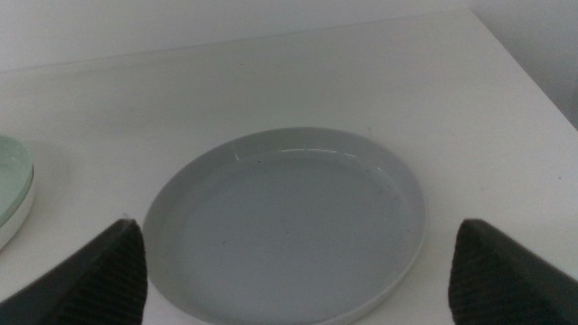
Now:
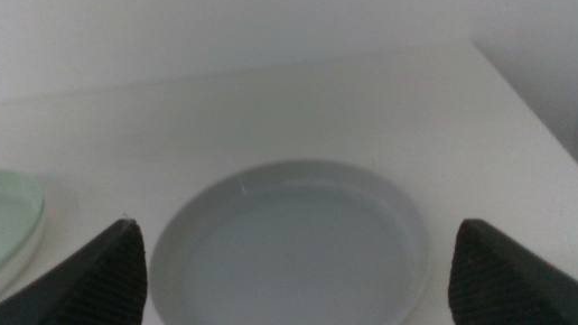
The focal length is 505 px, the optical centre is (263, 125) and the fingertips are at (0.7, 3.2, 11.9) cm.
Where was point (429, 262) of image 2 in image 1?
[425, 229]
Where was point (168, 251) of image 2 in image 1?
[161, 221]
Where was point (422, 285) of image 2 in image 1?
[417, 250]
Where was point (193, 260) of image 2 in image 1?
[186, 229]
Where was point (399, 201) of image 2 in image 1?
[396, 167]
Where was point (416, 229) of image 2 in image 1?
[413, 195]
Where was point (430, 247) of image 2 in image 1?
[427, 213]
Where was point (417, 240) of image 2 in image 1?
[414, 206]
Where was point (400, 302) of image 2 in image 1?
[395, 267]
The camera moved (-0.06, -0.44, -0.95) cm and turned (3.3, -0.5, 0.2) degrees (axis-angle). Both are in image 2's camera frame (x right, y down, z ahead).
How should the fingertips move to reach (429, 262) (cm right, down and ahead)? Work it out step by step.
Same point in image 1: (425, 229)
Lens distortion: small
Without the rotation = (425, 229) rotated by (-3.3, 0.5, -0.2) degrees = (433, 259)
Parallax in x = 433 - 429 = 4 px, too small to triangulate
Estimated depth: about 30.5 cm
Right of the camera = (x - centre x) * depth / focal length = (429 - 263) * 30.5 / 505 = 10.0 cm
Down from the camera = (y - centre y) * depth / focal length = (262 - 125) * 30.5 / 505 = 8.3 cm
Offset = (right, down, depth) - fingertips = (10.0, 8.3, 30.5) - (0.7, 3.2, 11.9) = (9.3, 5.1, 18.6) cm
Is that point where the fingertips would close? no
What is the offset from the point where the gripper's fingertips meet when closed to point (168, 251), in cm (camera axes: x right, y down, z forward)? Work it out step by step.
Same point in image 1: (161, 221)
Lens distortion: small
Without the rotation = (161, 221) rotated by (-3.3, 0.5, -0.2) degrees = (165, 252)
Parallax in x = 165 - 168 = -3 px, too small to triangulate
Estimated depth: about 35.6 cm
Right of the camera = (x - centre x) * depth / focal length = (168 - 263) * 35.6 / 505 = -6.7 cm
Down from the camera = (y - centre y) * depth / focal length = (251 - 125) * 35.6 / 505 = 8.9 cm
Offset = (right, down, depth) - fingertips = (-6.7, 8.9, 35.6) - (0.7, 3.2, 11.9) = (-7.4, 5.7, 23.7) cm
Is that point where the fingertips would close? no
